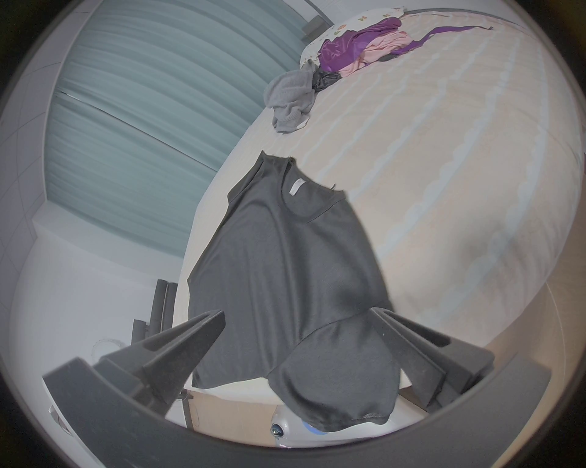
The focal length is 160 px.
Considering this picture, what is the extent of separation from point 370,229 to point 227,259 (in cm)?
33.5

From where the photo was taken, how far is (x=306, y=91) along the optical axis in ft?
1.215

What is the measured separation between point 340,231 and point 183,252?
2.765 metres

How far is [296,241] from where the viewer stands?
0.225m

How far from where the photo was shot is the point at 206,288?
42.6 cm

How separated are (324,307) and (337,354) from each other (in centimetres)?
4.8

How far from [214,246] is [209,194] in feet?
2.372

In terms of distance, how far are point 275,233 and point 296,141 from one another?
0.790 ft

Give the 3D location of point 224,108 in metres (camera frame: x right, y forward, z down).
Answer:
(-0.607, 1.115, -1.121)

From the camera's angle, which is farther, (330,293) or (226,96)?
(226,96)

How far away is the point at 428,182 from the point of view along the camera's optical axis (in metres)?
0.123

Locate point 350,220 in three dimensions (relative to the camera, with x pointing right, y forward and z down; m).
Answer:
(0.067, 0.175, -0.015)

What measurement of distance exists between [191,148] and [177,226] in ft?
3.694

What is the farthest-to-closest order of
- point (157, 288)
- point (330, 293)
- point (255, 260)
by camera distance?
point (157, 288), point (255, 260), point (330, 293)

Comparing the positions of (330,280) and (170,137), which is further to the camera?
(170,137)

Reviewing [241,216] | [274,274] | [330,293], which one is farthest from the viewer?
[241,216]

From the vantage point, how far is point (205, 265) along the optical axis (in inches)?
19.93

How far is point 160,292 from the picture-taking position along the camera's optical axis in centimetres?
169.2

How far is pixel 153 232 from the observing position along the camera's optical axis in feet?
5.914

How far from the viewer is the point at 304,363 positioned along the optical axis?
0.140 metres

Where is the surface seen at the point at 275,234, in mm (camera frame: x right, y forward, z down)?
(-30, 270, 0)

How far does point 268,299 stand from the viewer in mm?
220

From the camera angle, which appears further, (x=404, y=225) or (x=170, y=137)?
(x=170, y=137)
